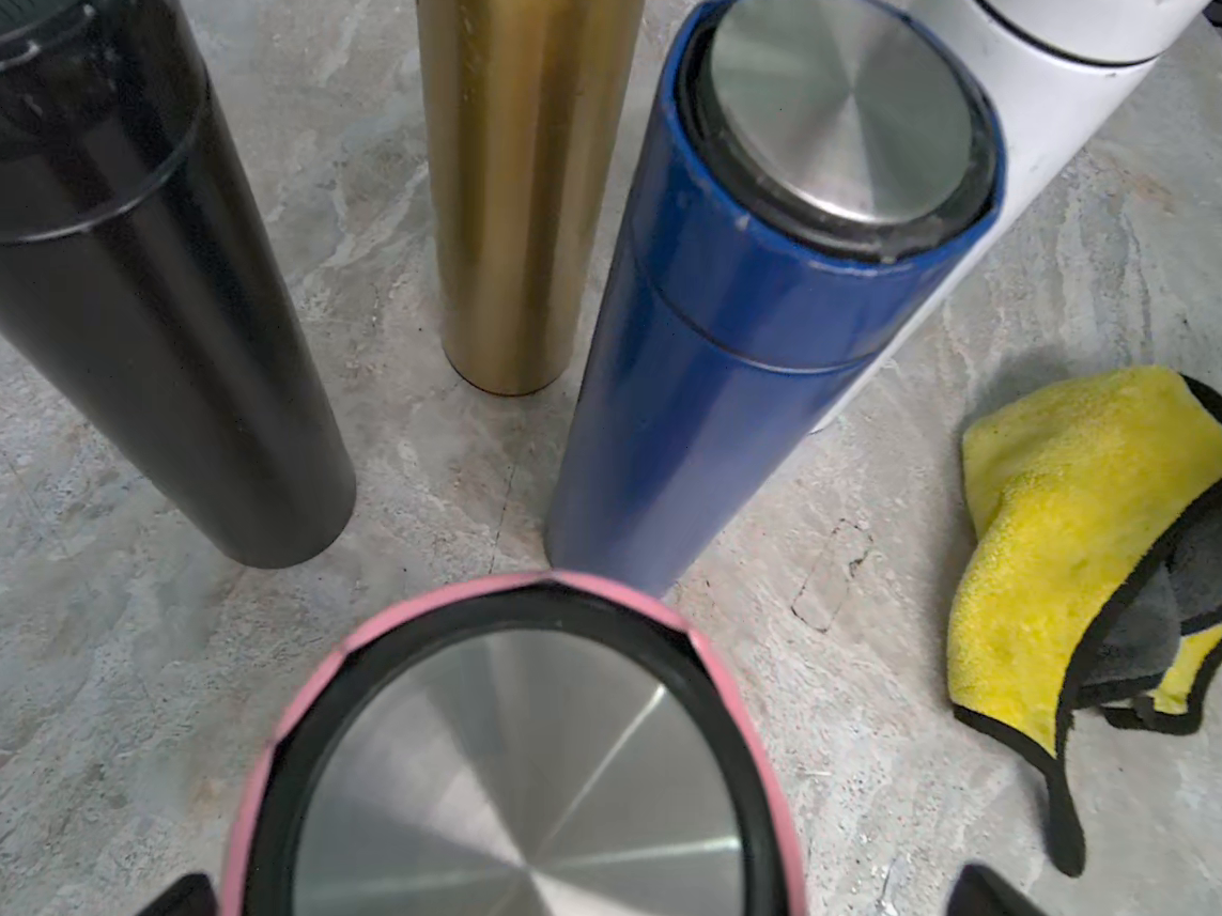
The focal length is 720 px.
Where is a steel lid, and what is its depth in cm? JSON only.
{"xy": [849, 112], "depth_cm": 12.0}
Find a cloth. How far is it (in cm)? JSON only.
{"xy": [1127, 567], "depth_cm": 31.5}
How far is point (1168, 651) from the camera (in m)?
0.305
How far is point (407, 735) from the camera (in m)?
0.081
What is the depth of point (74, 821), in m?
0.261
